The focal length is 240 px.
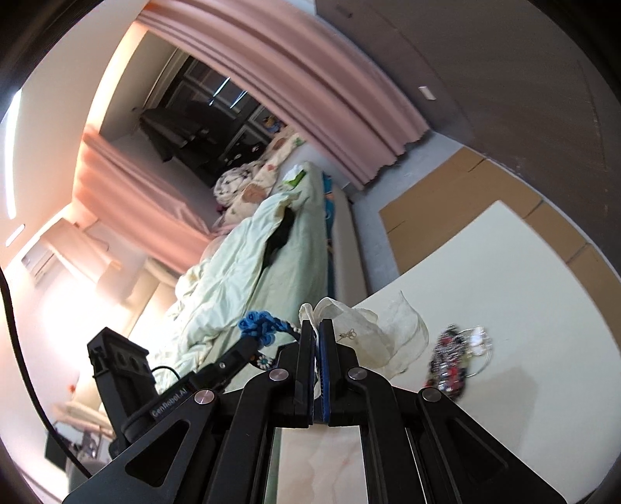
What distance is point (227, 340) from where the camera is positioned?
2.487 feet

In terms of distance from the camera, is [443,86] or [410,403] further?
[443,86]

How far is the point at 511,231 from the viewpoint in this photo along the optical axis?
21.4 cm

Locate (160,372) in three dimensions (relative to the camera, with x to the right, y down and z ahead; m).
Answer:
(-0.872, 0.599, 1.058)

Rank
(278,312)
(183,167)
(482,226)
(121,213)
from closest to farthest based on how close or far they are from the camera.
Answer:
(482,226) → (278,312) → (121,213) → (183,167)

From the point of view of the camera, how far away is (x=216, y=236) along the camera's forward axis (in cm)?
194.1

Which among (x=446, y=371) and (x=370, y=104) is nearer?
(x=446, y=371)

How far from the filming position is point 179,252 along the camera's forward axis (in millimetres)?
2119

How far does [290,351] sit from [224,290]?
90.4 centimetres

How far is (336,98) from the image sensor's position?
3.962ft

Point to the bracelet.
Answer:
(259, 324)

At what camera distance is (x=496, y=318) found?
0.189 m

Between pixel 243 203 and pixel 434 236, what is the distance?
4.929 ft

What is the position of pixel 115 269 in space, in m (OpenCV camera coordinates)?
(-2.084, 0.029, 1.886)

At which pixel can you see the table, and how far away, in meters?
[505,290], 0.194 meters

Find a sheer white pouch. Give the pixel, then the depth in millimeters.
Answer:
(373, 337), 155 millimeters

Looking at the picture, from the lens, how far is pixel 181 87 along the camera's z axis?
188.2 cm

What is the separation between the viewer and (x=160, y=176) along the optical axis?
6.006 feet

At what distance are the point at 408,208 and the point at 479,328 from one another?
42.81 inches

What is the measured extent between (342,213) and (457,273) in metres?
1.063
